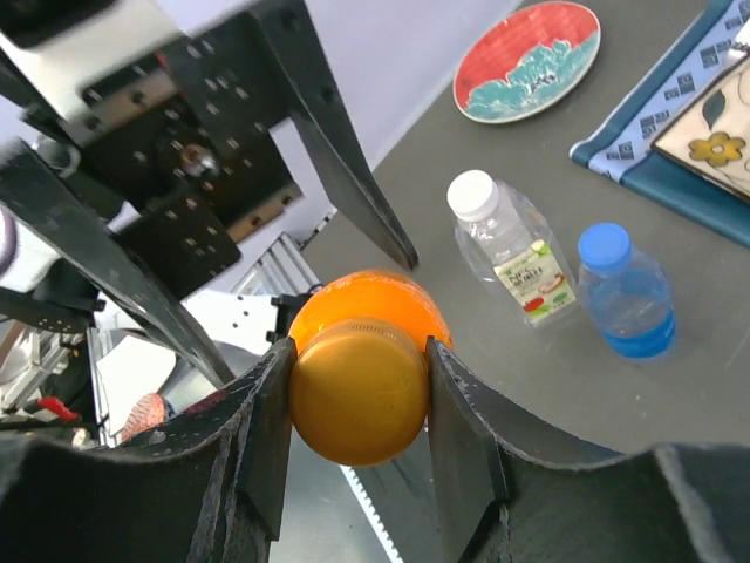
Suppose you set the white cap at 472,192 and the bottle at 506,241 one over the other. Which one could be fully concealed beneath the other, the white cap at 472,192 or the bottle at 506,241?
=> the white cap
Sorting detections by x descending, would the bottle at 506,241 come before or after an object sitting exactly at the image centre?
=> before
